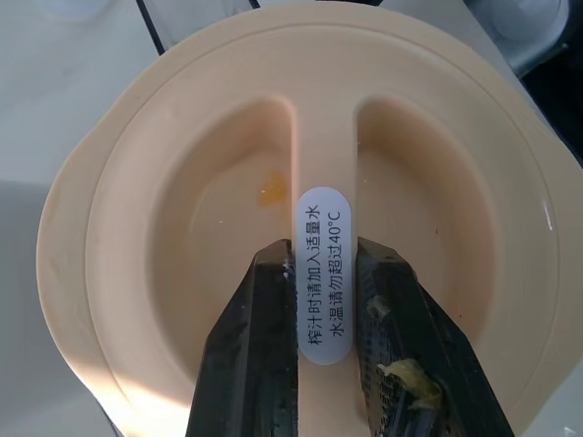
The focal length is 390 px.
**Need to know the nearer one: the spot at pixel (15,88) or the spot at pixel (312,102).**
spot at pixel (312,102)

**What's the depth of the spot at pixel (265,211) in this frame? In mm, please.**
112

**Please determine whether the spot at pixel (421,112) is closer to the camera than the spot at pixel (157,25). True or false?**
true

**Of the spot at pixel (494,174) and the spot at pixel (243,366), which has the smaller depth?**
spot at pixel (243,366)

